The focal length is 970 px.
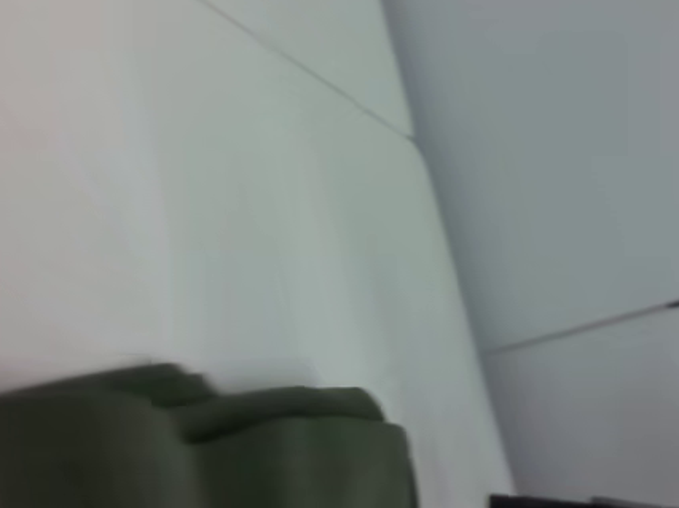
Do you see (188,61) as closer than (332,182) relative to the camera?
Yes

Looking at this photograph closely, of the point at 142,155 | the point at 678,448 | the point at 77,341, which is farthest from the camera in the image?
the point at 678,448

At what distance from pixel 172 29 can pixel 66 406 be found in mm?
241

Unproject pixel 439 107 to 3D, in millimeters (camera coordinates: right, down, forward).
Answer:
(92, -136, 893)

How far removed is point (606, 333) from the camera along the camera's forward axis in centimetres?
82.3

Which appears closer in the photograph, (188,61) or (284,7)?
(188,61)

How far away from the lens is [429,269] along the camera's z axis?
2.583ft

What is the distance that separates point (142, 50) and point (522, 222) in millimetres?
480

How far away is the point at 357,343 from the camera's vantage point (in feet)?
1.945

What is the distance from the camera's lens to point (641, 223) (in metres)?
0.815

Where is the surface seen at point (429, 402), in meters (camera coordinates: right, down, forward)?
(0.063, 0.104, 0.684)

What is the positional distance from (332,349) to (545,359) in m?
0.341

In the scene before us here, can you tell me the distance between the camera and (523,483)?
84.3cm

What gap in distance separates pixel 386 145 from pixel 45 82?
433 mm

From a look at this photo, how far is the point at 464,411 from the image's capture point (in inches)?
29.68

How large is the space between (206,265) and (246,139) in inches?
4.31

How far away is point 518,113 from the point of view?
863 mm

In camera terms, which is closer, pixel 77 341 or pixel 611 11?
pixel 77 341

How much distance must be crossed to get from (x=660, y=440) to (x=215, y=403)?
521 mm

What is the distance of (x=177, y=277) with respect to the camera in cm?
42.0

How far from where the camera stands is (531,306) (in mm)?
849

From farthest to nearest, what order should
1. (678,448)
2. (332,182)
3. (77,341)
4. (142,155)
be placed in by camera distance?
(678,448), (332,182), (142,155), (77,341)

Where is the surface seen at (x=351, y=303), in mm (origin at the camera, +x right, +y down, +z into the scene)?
(7, 31, 605)
